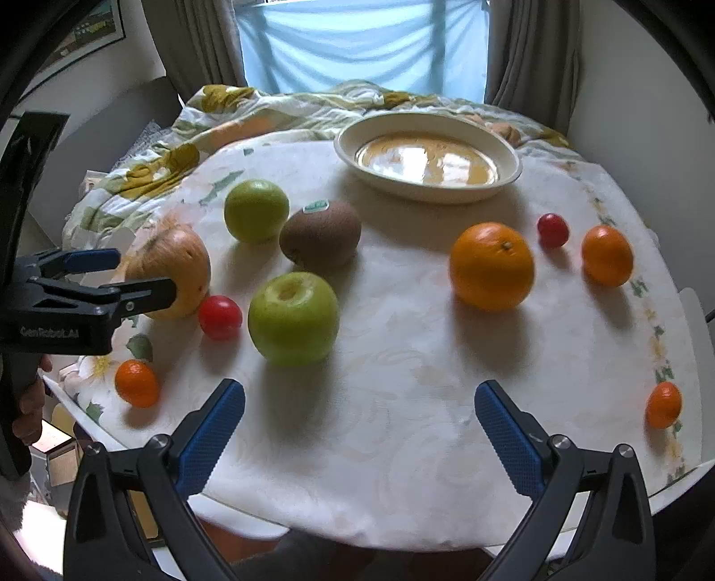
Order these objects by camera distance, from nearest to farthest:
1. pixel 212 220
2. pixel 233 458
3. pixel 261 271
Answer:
pixel 233 458, pixel 261 271, pixel 212 220

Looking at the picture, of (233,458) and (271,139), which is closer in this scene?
(233,458)

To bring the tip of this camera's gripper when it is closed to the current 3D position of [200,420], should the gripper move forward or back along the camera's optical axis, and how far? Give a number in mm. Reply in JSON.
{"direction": "back", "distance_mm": 53}

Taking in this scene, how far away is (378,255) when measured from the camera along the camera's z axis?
0.202 metres

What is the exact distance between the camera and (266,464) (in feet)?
0.421

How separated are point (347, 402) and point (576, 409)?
0.150 m

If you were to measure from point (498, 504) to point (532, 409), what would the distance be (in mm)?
61

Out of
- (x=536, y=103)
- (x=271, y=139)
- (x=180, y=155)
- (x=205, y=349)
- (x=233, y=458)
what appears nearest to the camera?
(x=233, y=458)

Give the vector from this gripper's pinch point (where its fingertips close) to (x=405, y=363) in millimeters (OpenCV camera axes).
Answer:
(27, -3, 28)

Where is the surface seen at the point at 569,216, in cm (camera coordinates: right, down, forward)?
(23.1, -9.8, 22.3)

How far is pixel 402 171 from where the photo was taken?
0.836ft

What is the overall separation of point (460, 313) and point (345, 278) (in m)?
0.082

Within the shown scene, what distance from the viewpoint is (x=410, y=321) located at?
172 mm

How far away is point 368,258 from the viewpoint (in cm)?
20.1

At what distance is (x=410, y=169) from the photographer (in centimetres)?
25.8

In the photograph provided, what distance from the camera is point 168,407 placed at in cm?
14.7

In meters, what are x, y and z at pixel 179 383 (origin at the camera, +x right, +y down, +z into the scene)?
(-0.125, 0.055, 0.157)

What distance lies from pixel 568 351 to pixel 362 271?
161 mm

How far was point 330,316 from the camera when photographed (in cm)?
13.7

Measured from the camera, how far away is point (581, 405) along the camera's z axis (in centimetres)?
12.7

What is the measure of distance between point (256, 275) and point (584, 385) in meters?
0.255

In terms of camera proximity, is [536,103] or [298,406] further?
[536,103]

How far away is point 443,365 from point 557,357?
3.31 inches

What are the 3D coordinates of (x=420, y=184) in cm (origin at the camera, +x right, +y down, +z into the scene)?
(4.8, -9.3, 19.3)

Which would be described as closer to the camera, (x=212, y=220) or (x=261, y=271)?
(x=261, y=271)

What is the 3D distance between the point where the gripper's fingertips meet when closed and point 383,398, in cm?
2.7

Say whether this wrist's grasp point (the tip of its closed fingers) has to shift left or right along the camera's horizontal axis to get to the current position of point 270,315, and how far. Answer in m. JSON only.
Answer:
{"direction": "left", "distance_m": 0.044}
